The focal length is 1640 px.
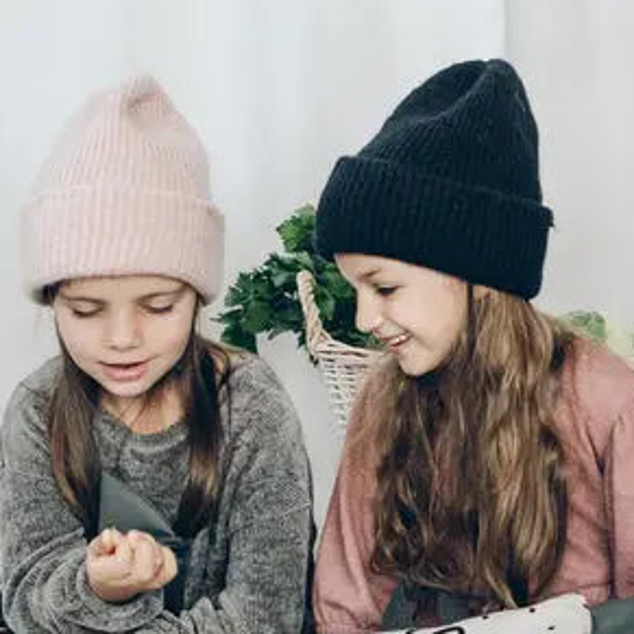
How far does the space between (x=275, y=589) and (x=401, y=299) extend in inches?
12.1

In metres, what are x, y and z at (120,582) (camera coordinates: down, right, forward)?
(0.24, -0.18, 1.47)

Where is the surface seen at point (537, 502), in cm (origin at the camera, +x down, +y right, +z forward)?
(17, 21, 154)

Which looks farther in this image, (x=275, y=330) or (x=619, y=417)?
(x=275, y=330)

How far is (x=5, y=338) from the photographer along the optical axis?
7.16 feet

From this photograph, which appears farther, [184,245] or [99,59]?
[99,59]

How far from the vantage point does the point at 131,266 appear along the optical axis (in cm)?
155

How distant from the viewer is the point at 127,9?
2148 mm

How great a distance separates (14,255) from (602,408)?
923 mm

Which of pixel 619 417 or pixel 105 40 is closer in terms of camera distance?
pixel 619 417

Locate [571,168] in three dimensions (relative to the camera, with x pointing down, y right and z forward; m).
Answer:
(-0.20, 0.34, 2.22)

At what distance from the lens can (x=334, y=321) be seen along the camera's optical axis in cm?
188

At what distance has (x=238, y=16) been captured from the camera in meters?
2.15

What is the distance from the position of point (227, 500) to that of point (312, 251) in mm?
383

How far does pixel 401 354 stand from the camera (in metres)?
1.55

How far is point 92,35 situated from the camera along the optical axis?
214 cm

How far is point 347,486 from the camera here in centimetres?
160

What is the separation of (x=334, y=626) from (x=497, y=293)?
0.36m

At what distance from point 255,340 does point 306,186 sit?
0.31 metres

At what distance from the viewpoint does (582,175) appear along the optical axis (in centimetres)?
222

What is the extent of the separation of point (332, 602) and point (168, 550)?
176 mm
